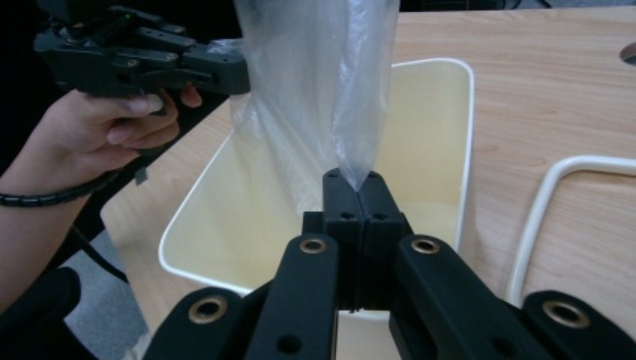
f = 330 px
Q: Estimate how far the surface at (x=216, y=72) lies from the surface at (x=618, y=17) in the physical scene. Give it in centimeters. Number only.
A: 44.1
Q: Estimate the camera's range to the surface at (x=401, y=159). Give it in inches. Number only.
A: 10.8
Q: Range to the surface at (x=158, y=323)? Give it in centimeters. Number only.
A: 33.6
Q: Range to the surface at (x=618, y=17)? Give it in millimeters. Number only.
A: 360
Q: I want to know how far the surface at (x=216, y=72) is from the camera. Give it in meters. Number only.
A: 0.202
